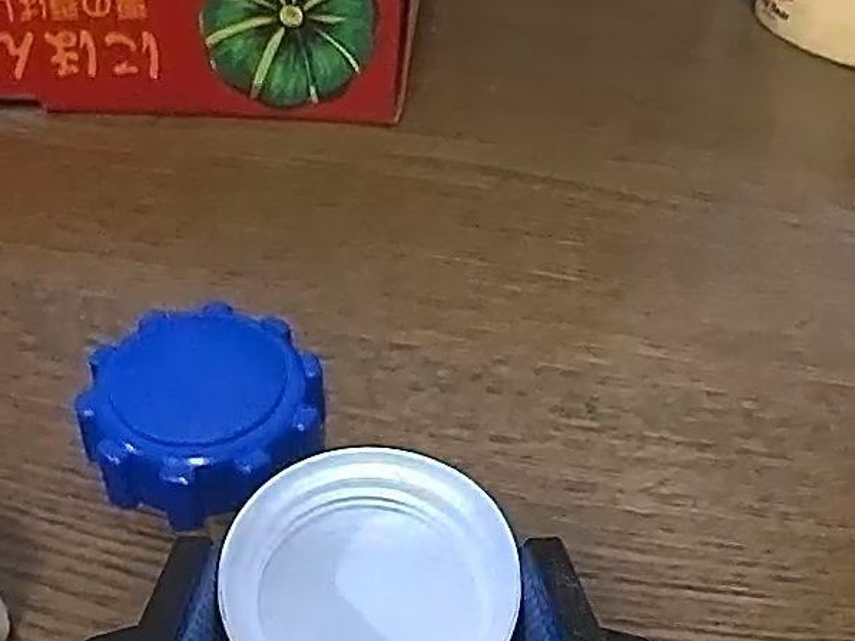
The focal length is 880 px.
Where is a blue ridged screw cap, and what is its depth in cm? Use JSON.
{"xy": [201, 411], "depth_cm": 17.3}
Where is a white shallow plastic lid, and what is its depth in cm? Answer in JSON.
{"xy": [370, 590], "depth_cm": 11.3}
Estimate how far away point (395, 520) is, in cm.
11.9
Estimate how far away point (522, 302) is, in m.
0.227
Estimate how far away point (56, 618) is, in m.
0.154
